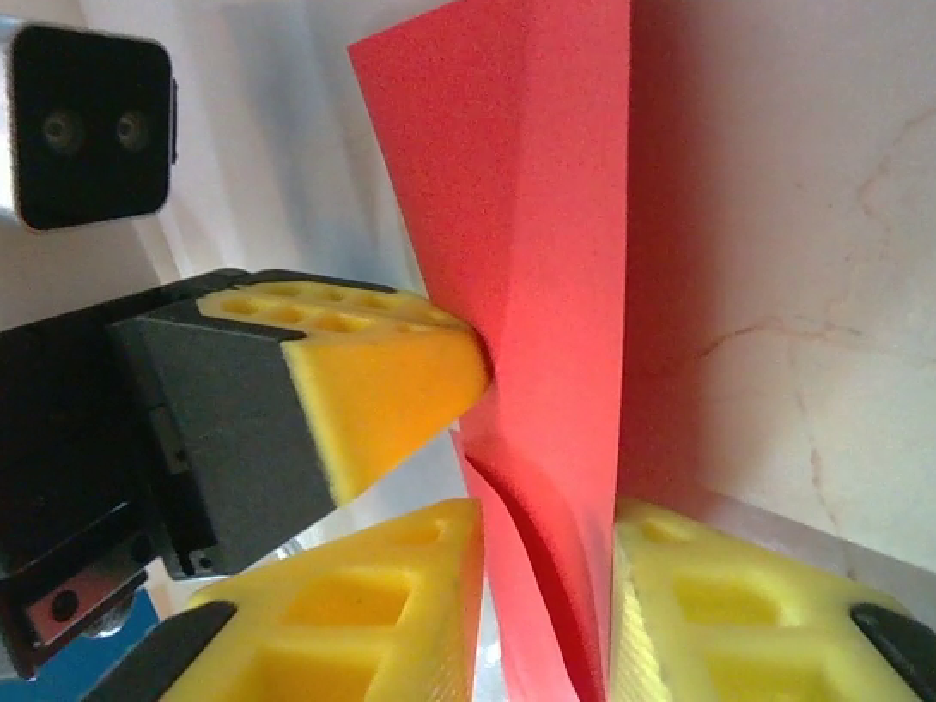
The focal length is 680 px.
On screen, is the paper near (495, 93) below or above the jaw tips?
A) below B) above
B
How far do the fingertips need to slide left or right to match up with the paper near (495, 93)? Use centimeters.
0.8 cm to the left
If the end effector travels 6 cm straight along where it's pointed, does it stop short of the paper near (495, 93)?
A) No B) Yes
A
